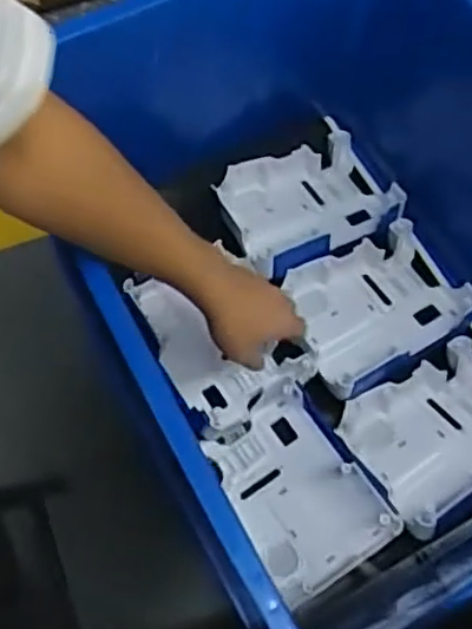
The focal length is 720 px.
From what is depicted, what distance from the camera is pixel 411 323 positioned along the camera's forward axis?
82.2cm

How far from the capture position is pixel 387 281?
83.0 centimetres

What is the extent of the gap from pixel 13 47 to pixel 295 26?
22.88 inches

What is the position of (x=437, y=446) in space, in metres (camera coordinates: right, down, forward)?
(0.209, 0.137, 0.757)

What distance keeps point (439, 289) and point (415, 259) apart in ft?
0.151

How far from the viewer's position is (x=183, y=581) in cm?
96.1

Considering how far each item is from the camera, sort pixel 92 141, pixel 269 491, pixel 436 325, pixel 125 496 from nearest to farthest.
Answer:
pixel 92 141
pixel 269 491
pixel 436 325
pixel 125 496

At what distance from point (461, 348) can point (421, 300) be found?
7.4 centimetres

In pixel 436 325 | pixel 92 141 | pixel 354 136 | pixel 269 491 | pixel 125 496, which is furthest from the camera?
pixel 125 496

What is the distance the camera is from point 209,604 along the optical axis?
94.1 cm

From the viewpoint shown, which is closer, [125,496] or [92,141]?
[92,141]

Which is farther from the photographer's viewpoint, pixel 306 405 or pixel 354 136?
pixel 354 136

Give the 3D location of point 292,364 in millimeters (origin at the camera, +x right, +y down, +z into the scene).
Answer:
(59, 53, 766)

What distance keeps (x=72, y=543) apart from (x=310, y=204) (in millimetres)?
543

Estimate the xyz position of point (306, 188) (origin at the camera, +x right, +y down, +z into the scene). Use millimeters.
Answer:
(85, -154, 873)

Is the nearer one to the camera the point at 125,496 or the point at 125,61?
the point at 125,61

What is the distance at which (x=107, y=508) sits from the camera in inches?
39.34

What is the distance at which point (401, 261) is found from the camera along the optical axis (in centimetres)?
83.4

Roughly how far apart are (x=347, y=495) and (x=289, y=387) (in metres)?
0.121

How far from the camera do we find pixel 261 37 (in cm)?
84.5

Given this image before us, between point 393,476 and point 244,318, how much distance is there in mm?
294

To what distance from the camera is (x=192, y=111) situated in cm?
90.0

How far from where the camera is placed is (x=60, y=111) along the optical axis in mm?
413
